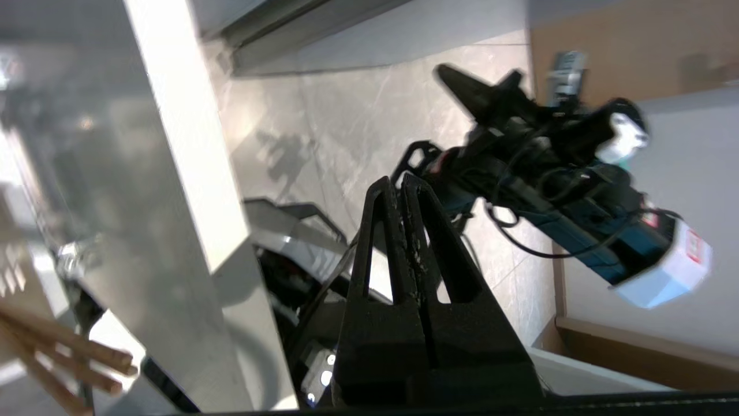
Is the gap between the camera and the surface at (x=392, y=148) smaller than 0.6 m?
Nope.
How far from the surface at (x=392, y=148) is the surface at (x=382, y=169)? Answer in m. Use a full sentence.
A straight line from the surface at (x=382, y=169) to the surface at (x=392, y=148) would be 0.09 m long.
Find the distance between the surface at (x=382, y=169) and the camera. Answer in m. Tell me briefly.
The surface at (x=382, y=169) sits 1.34 m from the camera.
